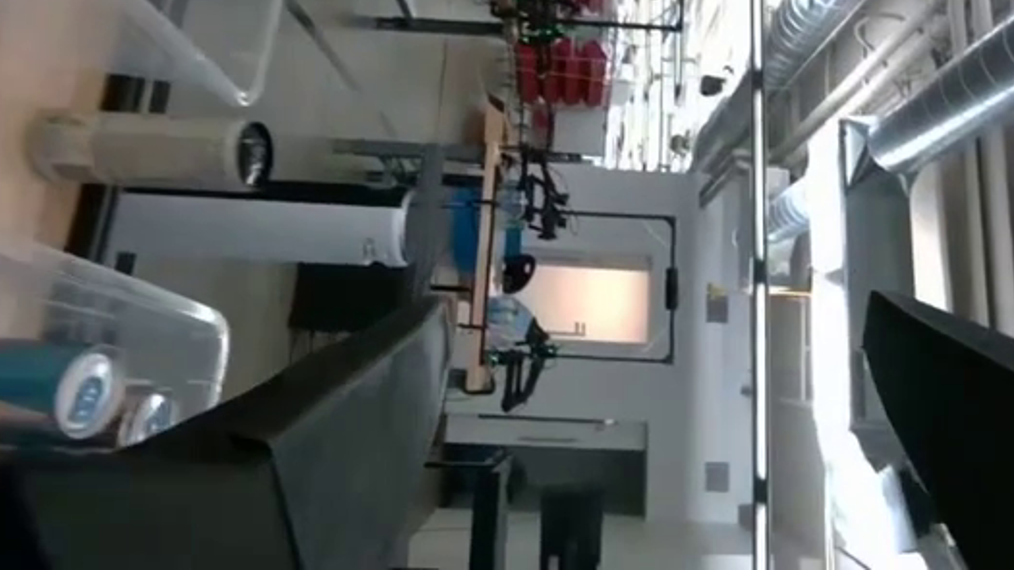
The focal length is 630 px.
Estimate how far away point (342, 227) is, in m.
1.222
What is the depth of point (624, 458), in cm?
512.6
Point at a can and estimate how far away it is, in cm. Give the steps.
Pixel: (49, 385)
Endpoints: (45, 432), (51, 345)
Span in the image = √((51 − 45)² + (432 − 345)²) = 87 px
True span ≈ 4.6 cm
Distance from the camera = focal length × true span / span in the image = 630 × 4.6 / 87 = 33.3 cm
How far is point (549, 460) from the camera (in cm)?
510.7
